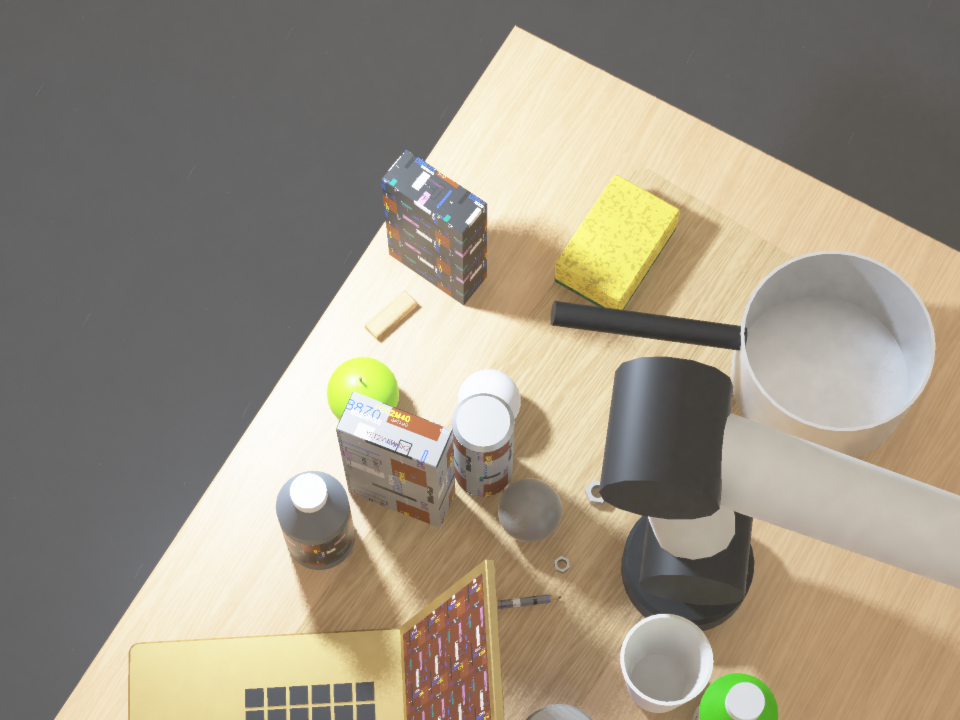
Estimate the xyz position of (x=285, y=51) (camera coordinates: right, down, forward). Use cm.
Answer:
(-26.7, -42.4, 274.4)

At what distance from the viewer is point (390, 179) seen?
68.05 inches

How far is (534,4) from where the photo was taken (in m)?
2.770

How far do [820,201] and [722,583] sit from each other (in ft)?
1.494

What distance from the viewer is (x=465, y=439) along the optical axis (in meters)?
1.670

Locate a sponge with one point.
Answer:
(616, 244)

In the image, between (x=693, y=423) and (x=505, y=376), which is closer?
(x=693, y=423)

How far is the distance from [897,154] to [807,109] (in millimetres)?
136

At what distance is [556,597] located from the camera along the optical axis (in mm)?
1753

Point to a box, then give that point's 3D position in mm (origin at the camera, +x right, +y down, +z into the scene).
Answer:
(435, 227), at (-39, -115, 1739)

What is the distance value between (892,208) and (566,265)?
959 mm

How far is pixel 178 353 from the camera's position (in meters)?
2.583

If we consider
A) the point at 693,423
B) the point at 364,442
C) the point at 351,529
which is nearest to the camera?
the point at 693,423

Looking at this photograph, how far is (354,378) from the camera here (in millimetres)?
1770

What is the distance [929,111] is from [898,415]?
1.091m

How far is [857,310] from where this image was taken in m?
1.853

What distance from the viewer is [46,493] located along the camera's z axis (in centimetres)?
251.5

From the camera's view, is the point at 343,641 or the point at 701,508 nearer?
the point at 701,508

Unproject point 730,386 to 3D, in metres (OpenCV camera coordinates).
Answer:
(0.182, 0.019, 1.452)
